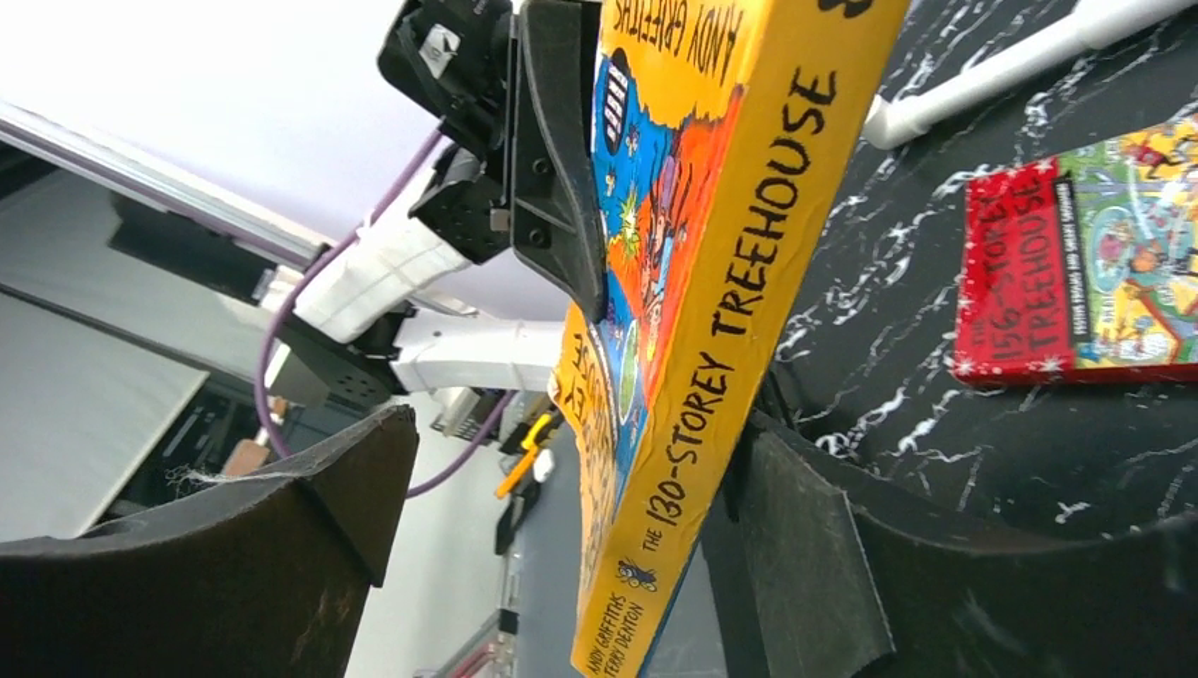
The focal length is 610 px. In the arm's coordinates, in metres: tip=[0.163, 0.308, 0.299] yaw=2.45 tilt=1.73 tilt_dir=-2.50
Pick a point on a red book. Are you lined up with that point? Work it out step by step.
Red book: pixel (1072, 283)
Spot straight below the gripper: below the picture
Error right in the picture ≈ 0.098 m
Error up in the picture ≈ 0.172 m
Picture right, in the arm's axes = (cos(yaw), sin(yaw)) = (cos(2.45), sin(2.45)) = (-0.770, 0.638)
Picture up, in the arm's axes = (-sin(yaw), cos(yaw)) = (-0.638, -0.770)
Move = error right × picture right + error up × picture up = 0.098 × (-0.770, 0.638) + 0.172 × (-0.638, -0.770) = (-0.185, -0.070) m
Target = tip + move = (0.163, 0.308) + (-0.185, -0.070) = (-0.022, 0.238) m
Length of the move = √((-0.185)² + (-0.070)²) = 0.198 m
Lined up (within 0.02 m)? 0.198 ≥ 0.02, so no
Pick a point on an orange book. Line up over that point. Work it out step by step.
Orange book: pixel (733, 283)
Spot straight below the gripper: below the picture
Error right in the picture ≈ 0.056 m
Error up in the picture ≈ -0.021 m, ignoring height (the point only appears above the landing spot because of the viewpoint)
Picture right, in the arm's axes = (cos(yaw), sin(yaw)) = (cos(2.45), sin(2.45)) = (-0.770, 0.638)
Picture up, in the arm's axes = (-sin(yaw), cos(yaw)) = (-0.638, -0.770)
Move = error right × picture right + error up × picture up = 0.056 × (-0.770, 0.638) + (-0.021) × (-0.638, -0.770) = (-0.030, 0.052) m
Target = tip + move = (0.163, 0.308) + (-0.030, 0.052) = (0.133, 0.360) m
Length of the move = √((-0.030)² + 0.052²) = 0.060 m
Lined up before the move (within 0.02 m)? 0.060 ≥ 0.02, so no
